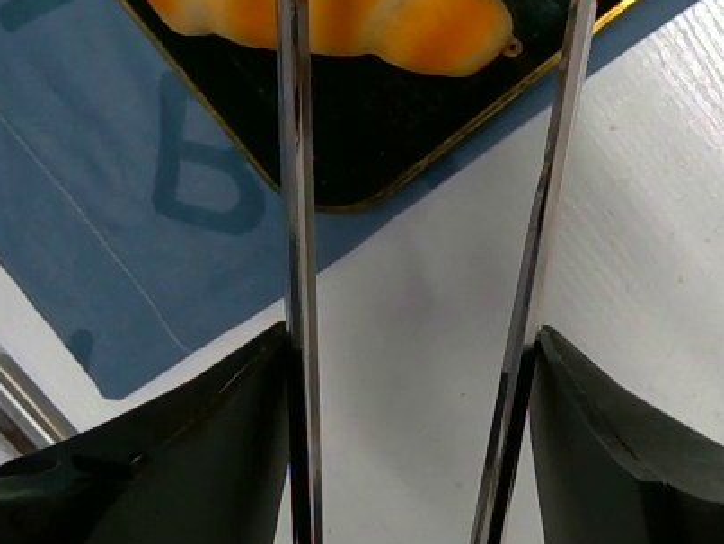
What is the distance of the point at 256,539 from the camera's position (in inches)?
4.56

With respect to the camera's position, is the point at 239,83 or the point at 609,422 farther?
the point at 239,83

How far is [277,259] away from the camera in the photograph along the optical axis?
10.80 inches

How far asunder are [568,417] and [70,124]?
9.54 inches

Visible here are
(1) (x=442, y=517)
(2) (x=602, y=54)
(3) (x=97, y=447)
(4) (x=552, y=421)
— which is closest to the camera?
(3) (x=97, y=447)

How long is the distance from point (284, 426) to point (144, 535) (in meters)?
0.06

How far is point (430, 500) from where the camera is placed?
29.1 centimetres

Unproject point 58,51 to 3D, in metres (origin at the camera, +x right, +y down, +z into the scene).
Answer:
(-0.111, -0.082, 0.271)

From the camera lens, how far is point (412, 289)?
0.26 metres

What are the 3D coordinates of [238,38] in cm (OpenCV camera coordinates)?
(-3.8, -7.2, 22.0)

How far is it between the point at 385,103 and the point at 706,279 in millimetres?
125

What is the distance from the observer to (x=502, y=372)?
26.1 cm

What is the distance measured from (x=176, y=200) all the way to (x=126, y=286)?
0.05 m

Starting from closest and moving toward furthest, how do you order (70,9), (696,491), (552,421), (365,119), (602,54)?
1. (696,491)
2. (552,421)
3. (602,54)
4. (365,119)
5. (70,9)

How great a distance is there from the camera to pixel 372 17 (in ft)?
0.65

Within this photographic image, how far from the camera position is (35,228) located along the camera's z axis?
30.3 cm

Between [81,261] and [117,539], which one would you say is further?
[81,261]

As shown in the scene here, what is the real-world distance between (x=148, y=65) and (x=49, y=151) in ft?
0.19

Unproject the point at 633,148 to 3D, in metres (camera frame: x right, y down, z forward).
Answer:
(0.089, -0.041, 0.221)

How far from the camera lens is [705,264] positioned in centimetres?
22.6

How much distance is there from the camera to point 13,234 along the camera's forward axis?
0.31 metres

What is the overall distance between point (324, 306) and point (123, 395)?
0.11 metres
